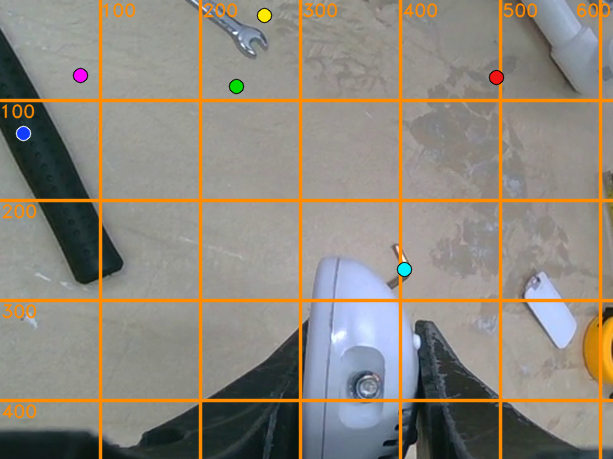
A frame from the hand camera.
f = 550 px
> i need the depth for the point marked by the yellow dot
I'd say 319 mm.
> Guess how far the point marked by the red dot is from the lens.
It's about 379 mm away.
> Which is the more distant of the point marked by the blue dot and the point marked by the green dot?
That would be the point marked by the green dot.
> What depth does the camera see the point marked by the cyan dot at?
334 mm from the camera.
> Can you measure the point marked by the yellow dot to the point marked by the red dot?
I'd say 171 mm.
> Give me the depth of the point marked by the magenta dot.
About 282 mm from the camera.
